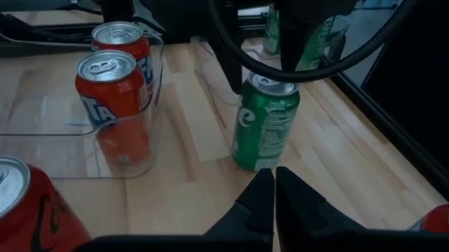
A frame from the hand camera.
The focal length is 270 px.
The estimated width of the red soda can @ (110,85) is 6 centimetres.
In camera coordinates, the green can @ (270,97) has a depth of 26 centimetres.
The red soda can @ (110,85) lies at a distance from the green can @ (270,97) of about 15 centimetres.
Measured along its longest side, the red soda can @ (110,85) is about 13 centimetres.
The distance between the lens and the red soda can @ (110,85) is 25 centimetres.
